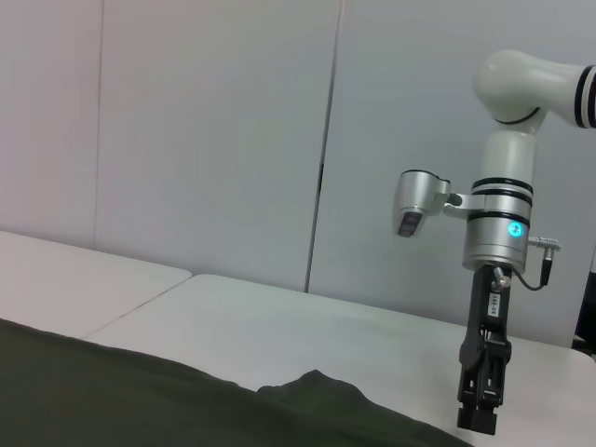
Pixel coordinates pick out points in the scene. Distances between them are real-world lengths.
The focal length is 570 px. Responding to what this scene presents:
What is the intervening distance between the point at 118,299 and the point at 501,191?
1.674ft

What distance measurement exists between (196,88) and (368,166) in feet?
0.963

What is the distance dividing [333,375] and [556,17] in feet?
1.753

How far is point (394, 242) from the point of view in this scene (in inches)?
33.38

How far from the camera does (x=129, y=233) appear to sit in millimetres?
965

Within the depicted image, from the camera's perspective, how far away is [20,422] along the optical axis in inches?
18.95

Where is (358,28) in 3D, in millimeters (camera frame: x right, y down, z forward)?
(94, -280, 802)

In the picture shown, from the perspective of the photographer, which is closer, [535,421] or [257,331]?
[535,421]

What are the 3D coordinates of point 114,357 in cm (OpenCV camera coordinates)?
(-18.9, 13.9, 60.9)

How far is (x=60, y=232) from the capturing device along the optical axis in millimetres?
1003

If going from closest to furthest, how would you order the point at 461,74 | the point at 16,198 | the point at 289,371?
the point at 289,371 → the point at 461,74 → the point at 16,198

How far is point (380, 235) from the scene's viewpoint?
2.793ft

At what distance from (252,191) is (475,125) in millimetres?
342

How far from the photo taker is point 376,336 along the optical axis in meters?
0.747

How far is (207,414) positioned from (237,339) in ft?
0.586

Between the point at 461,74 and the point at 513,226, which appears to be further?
the point at 461,74

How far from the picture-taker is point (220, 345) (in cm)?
66.9

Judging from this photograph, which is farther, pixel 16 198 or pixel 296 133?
pixel 16 198

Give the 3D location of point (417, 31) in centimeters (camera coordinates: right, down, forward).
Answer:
(17.2, -26.8, 78.2)

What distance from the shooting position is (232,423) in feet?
1.668

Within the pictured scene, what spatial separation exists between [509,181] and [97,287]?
1.870ft

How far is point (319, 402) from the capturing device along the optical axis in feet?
1.824

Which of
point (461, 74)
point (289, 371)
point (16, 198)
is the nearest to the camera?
point (289, 371)
